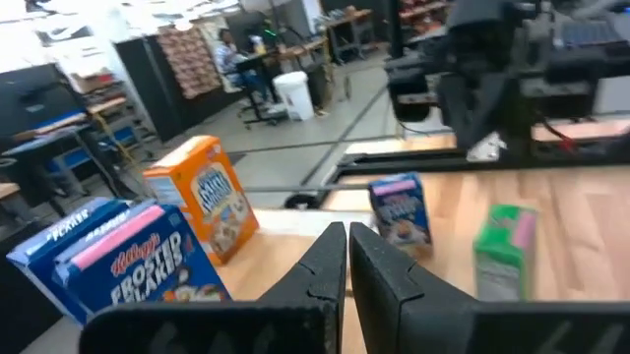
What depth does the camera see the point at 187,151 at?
Approx. 0.32 meters.
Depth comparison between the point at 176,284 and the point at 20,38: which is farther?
The point at 20,38.
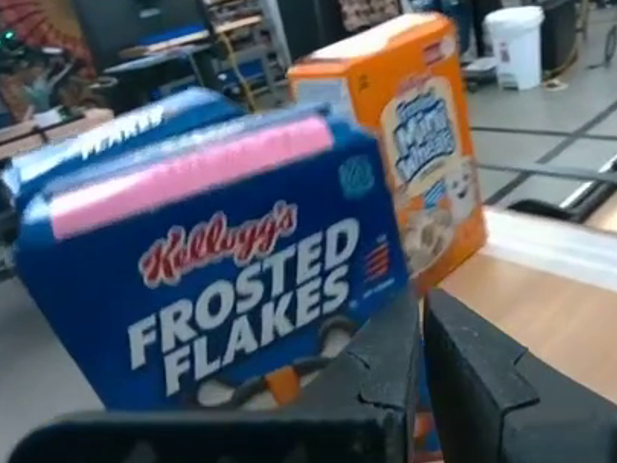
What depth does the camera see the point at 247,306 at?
Approx. 0.11 meters.
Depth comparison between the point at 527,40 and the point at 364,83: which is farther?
The point at 527,40.
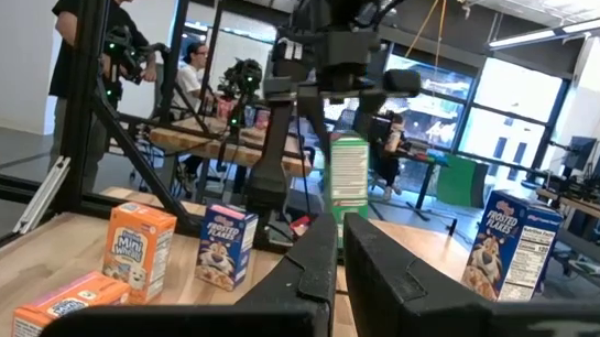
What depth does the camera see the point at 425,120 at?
Approx. 4.84 meters.
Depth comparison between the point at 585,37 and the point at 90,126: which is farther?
The point at 585,37.
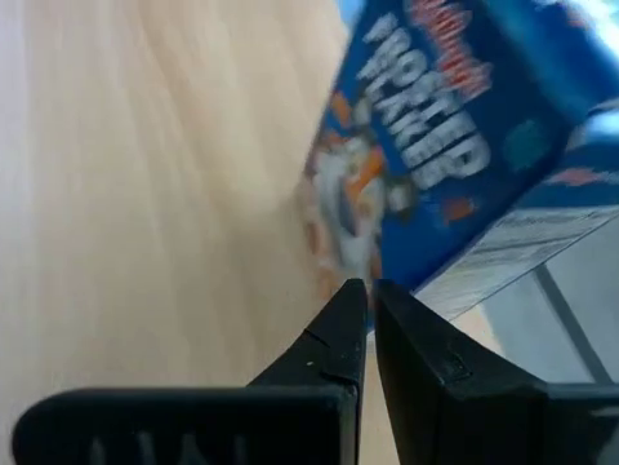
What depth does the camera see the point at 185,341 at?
Approx. 0.14 meters.
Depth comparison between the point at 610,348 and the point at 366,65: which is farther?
The point at 610,348.
